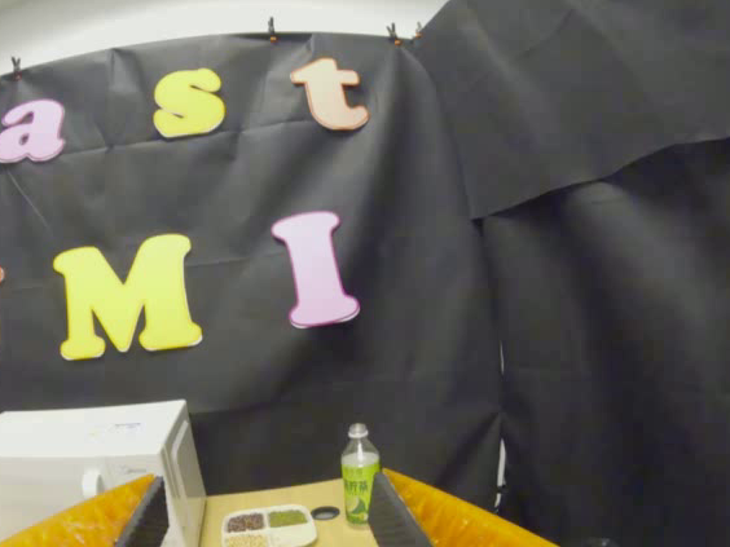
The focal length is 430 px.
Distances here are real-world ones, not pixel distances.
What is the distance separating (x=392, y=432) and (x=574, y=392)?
1.472 ft

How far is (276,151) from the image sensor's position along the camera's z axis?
39.22 inches

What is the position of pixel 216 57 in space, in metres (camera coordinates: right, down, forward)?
(-0.380, -0.747, 1.020)

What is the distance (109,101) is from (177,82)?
205mm

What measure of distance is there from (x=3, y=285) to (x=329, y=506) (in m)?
0.951

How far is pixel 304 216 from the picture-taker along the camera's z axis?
3.222 feet

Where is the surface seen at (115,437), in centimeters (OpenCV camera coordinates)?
(-34.6, 26.6, 46.6)

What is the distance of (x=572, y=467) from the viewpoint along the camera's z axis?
2.359ft

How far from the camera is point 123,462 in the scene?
411mm

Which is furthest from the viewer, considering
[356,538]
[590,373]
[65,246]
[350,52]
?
[350,52]

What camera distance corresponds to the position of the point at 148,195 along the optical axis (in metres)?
0.910

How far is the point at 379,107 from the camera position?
1.067 metres

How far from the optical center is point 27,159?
0.787 m

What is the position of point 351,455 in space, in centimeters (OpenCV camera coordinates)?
(-0.8, 32.0, 59.1)

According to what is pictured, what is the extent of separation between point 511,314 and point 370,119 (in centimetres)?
66.7

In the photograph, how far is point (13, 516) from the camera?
0.338 metres

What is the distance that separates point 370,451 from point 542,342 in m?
0.484

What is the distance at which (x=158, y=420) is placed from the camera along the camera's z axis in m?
0.565

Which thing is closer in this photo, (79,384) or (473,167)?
(79,384)

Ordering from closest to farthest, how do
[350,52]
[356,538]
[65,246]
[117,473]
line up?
[117,473]
[356,538]
[65,246]
[350,52]

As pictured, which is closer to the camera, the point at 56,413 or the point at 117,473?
the point at 117,473

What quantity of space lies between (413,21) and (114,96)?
3.460 ft

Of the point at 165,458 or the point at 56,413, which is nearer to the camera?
the point at 165,458
